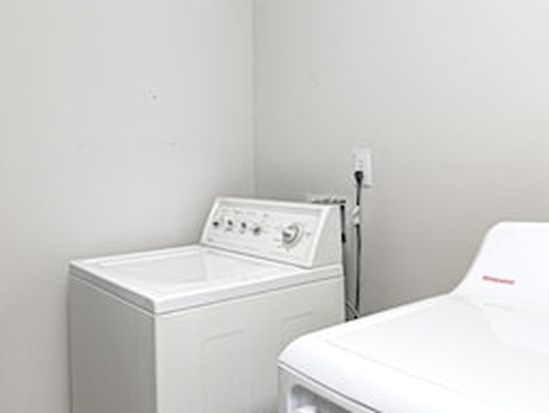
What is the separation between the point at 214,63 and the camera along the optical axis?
6.93 ft

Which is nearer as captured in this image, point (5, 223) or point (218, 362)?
point (218, 362)

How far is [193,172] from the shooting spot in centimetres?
209

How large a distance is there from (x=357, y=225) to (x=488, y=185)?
0.48 meters

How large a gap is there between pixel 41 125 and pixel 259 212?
753 mm

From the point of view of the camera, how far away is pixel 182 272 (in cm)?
166

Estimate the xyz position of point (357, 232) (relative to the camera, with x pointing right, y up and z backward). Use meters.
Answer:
(0.27, -0.07, -1.78)

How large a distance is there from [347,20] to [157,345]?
3.83ft

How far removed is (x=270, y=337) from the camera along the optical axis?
1.47 metres

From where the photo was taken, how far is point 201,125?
82.6 inches

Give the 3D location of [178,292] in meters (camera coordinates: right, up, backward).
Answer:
(-0.23, -0.20, -1.32)

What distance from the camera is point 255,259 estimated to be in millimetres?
1750

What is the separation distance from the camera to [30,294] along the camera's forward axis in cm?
176

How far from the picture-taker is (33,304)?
1.77 metres

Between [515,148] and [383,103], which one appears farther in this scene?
[383,103]

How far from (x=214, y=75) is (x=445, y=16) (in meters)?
0.96

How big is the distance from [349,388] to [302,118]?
4.40 feet

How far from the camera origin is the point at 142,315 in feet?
4.34

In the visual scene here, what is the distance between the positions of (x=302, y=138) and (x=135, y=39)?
2.27ft

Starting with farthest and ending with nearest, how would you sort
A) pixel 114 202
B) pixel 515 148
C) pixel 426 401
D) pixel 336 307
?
pixel 114 202, pixel 336 307, pixel 515 148, pixel 426 401

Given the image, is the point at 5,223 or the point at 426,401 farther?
the point at 5,223

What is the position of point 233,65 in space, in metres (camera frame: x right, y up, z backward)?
(-0.16, 0.58, -2.17)

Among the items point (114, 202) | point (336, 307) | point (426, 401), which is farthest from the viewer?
point (114, 202)
